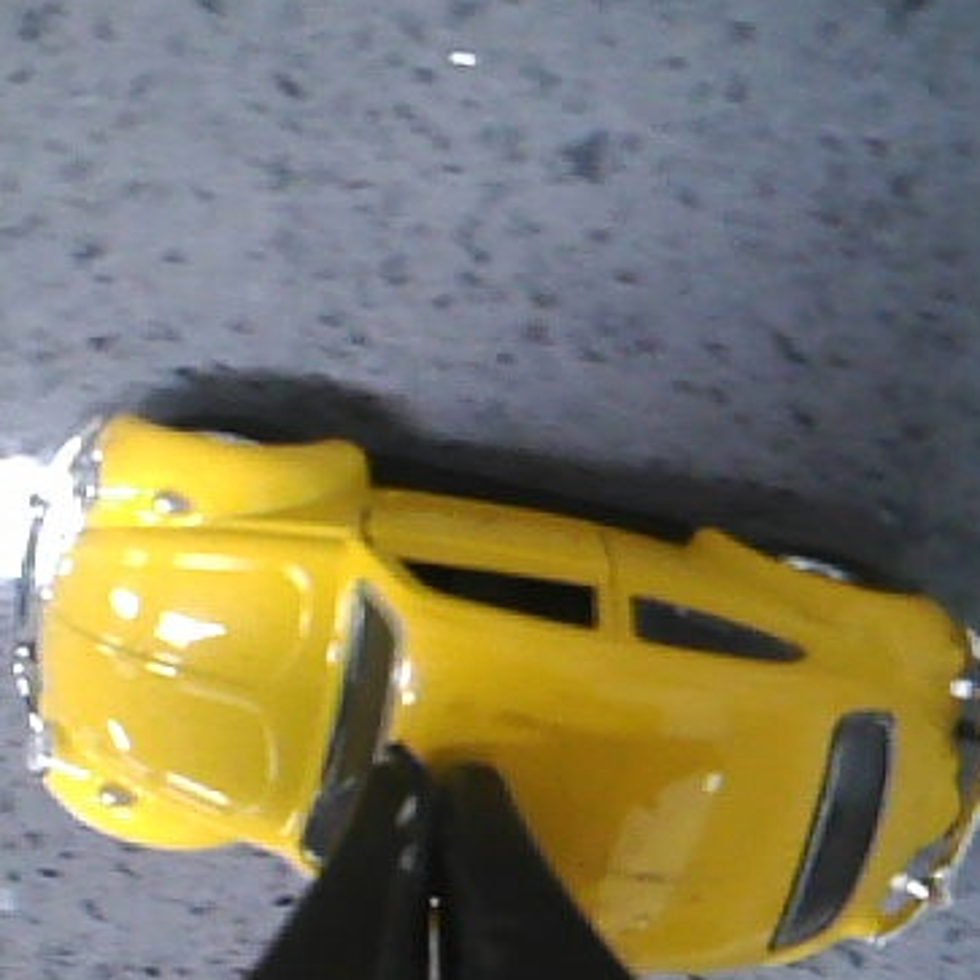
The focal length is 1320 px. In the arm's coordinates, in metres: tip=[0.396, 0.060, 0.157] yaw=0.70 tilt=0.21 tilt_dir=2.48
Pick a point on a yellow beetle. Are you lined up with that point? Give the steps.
Yellow beetle: pixel (746, 746)
Going straight down, the gripper lands at: (460, 698)
Gap right in the image ≈ 0.028 m
Gap up in the image ≈ 0.005 m (measured parallel to the ground, though from here the point appears below the landing spot)
Image right, in the arm's axes = (cos(yaw), sin(yaw)) = (cos(0.70), sin(0.70)) = (0.765, 0.644)
Image up, in the arm's axes = (-sin(yaw), cos(yaw)) = (-0.644, 0.765)
Move = gap right × image right + gap up × image up = 0.028 × (0.765, 0.644) + 0.005 × (-0.644, 0.765) = (0.018, 0.022) m
Goal = tip + move = (0.396, 0.060) + (0.018, 0.022) = (0.414, 0.082) m
Distance to move = √(0.018² + 0.022²) = 0.028 m
Lined up (within 0.02 m)? 0.028 ≥ 0.02, so no
